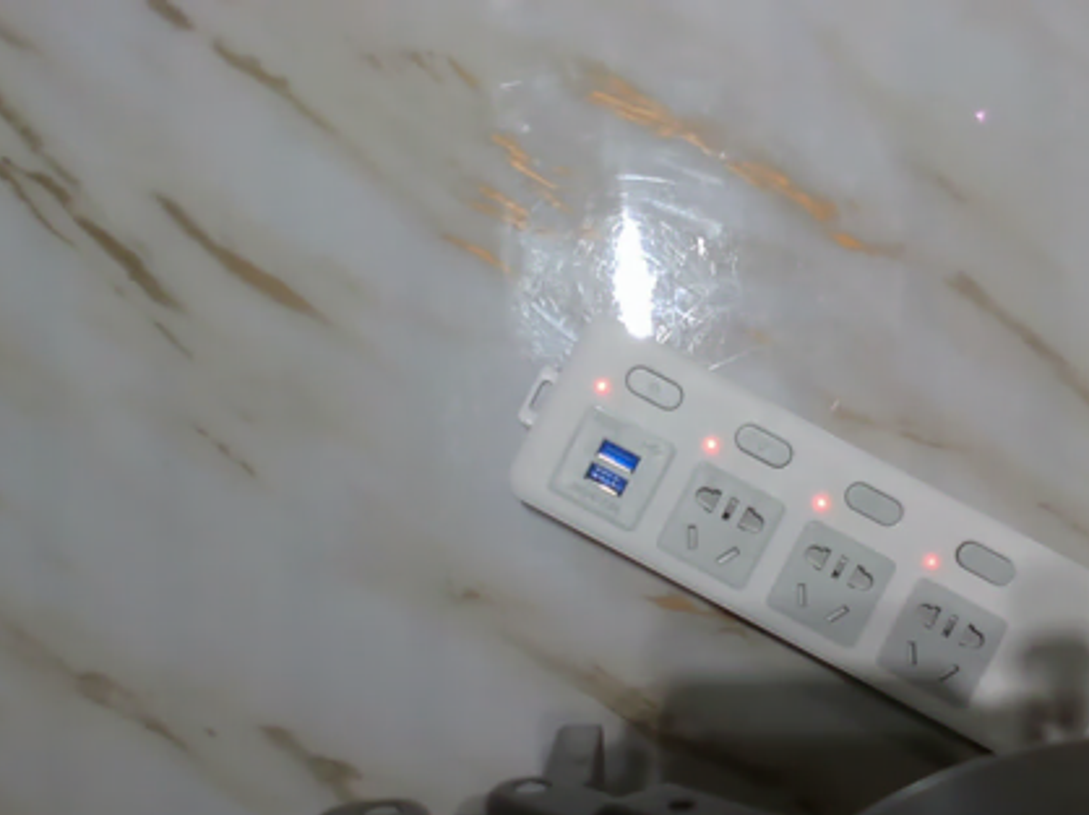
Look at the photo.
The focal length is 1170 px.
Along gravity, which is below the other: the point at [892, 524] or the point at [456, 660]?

the point at [456, 660]

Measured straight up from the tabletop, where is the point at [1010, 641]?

30 mm

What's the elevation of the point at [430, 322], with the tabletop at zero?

0 mm

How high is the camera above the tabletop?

428 mm

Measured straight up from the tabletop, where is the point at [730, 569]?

30 mm

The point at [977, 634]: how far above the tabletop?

29 mm

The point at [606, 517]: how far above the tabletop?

29 mm

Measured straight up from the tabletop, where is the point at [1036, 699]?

28 mm

